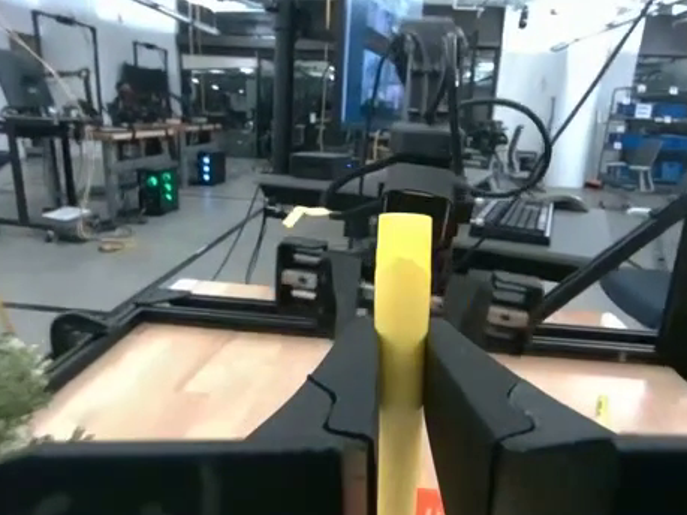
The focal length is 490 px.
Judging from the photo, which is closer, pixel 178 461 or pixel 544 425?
pixel 178 461

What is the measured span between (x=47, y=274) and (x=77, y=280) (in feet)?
0.776

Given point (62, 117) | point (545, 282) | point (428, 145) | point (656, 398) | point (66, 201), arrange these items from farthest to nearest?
1. point (66, 201)
2. point (62, 117)
3. point (545, 282)
4. point (656, 398)
5. point (428, 145)

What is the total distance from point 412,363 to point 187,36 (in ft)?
19.308

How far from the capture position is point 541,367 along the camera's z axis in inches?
24.18

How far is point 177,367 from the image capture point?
1.894 ft

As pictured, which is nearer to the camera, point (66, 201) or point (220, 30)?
point (66, 201)

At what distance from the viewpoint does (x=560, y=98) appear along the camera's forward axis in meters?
5.037

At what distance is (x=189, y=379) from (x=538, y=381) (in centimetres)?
41.3

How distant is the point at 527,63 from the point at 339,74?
476.9 cm

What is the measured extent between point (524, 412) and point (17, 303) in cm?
324.1

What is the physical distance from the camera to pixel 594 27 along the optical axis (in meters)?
4.786

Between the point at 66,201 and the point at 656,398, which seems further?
the point at 66,201

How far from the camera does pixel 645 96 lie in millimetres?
4921

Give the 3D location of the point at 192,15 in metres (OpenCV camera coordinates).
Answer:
(-1.610, -2.579, 5.185)

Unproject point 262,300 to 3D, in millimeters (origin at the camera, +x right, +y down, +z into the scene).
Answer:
(-122, 65, 741)

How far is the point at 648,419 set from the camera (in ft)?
1.681

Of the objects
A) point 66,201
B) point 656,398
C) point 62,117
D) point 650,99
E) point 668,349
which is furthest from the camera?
point 650,99

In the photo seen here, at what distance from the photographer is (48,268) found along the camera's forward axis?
325.8 cm

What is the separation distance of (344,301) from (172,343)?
401mm

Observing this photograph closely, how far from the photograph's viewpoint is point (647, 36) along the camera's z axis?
479.3 centimetres

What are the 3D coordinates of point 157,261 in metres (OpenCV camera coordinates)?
(-1.323, 0.027, 3.490)

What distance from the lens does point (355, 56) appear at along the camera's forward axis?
1017mm
